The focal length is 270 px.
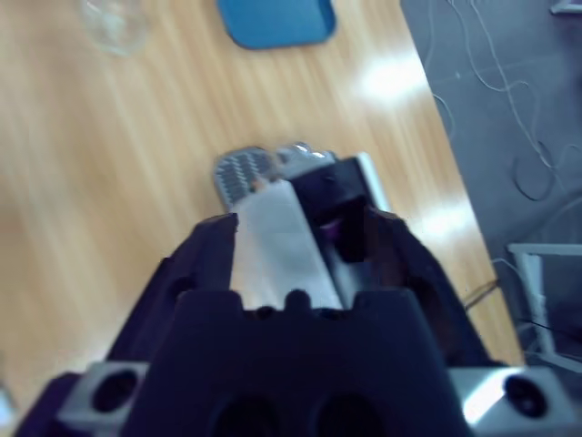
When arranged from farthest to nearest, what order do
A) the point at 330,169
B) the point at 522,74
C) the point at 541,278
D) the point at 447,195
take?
the point at 522,74 → the point at 541,278 → the point at 447,195 → the point at 330,169

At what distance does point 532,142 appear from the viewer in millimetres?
1710

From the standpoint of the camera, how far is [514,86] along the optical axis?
5.545 feet

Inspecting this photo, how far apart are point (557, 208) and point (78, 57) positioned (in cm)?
245.9

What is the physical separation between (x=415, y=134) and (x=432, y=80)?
1.34 m

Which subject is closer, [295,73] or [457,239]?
[295,73]

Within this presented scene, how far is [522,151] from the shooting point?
167.2 cm

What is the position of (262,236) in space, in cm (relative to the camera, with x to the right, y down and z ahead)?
(-2.1, 0.3, 16.0)

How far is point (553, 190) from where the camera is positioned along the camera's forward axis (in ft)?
5.75

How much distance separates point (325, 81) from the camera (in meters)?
0.40

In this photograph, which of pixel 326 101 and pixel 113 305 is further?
pixel 326 101

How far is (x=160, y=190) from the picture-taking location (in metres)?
0.32

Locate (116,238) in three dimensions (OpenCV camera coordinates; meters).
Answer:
(-0.206, 0.009, 0.306)

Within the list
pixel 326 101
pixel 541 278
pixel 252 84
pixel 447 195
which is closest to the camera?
pixel 252 84

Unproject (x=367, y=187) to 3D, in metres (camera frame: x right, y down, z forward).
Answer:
(0.044, -0.027, 0.170)

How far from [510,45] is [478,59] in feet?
1.21

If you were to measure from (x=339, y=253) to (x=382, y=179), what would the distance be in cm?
30.4

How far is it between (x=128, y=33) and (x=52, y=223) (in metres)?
0.24

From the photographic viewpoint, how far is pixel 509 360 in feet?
1.62

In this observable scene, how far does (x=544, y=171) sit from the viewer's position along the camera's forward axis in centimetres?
173.5

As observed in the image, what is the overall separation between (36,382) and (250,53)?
465 mm

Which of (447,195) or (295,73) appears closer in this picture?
(295,73)

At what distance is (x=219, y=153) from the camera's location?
0.35 m
